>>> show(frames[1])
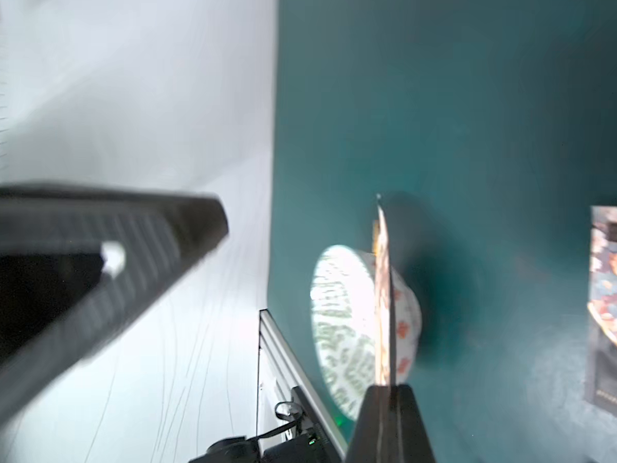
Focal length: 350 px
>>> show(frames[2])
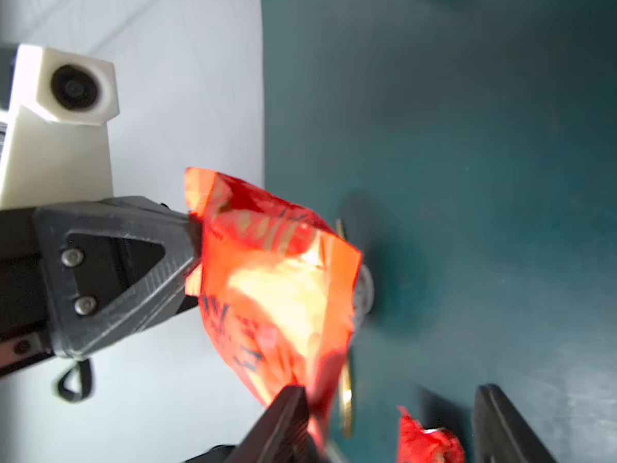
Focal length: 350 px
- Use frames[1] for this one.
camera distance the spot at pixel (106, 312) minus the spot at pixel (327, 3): -0.30 metres.
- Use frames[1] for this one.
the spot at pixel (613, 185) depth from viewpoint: 0.13 metres.
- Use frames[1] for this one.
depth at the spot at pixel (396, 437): 0.07 metres.
